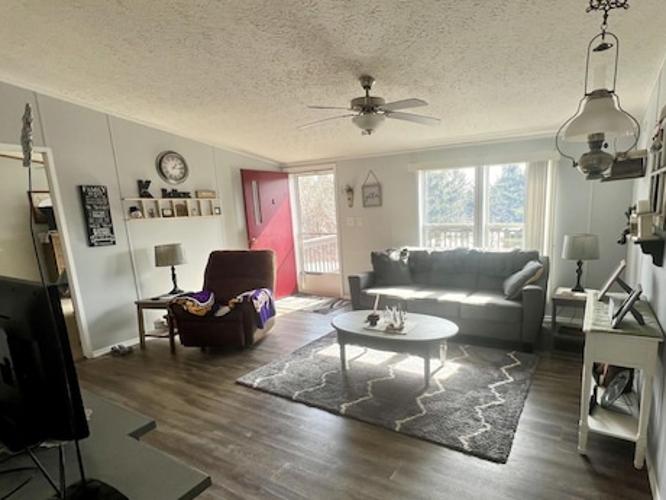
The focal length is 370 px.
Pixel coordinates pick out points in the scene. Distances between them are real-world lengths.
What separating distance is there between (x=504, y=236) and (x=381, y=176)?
1890 mm

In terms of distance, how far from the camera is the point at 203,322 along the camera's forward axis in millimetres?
3758

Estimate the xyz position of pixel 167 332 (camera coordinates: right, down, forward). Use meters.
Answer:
(-1.79, 0.95, 4.37)

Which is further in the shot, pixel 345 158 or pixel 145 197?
pixel 345 158

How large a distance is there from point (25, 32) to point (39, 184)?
3.84 m

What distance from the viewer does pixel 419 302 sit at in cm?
388

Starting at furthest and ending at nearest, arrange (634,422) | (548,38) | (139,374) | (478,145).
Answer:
(478,145), (139,374), (548,38), (634,422)

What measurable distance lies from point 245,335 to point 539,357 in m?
2.81

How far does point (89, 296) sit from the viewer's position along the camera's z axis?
4.04 m

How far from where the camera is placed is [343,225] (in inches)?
226

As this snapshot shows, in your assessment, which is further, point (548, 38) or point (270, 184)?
point (270, 184)

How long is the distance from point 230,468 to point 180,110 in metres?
3.36

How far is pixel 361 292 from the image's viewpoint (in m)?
4.46

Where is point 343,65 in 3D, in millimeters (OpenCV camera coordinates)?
(113, -1308, 2805)

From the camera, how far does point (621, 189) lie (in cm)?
351

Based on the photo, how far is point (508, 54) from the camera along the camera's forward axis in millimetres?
2409

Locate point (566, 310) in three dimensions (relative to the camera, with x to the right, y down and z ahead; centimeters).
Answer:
(275, 72, 392)

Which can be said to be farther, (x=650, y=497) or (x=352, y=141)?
(x=352, y=141)

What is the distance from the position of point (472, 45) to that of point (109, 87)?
9.94ft

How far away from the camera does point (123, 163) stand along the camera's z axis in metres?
4.36

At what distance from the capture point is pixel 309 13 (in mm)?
2246

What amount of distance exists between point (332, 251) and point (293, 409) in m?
3.77

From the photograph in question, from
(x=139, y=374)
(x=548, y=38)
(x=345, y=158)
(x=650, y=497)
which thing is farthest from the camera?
(x=345, y=158)
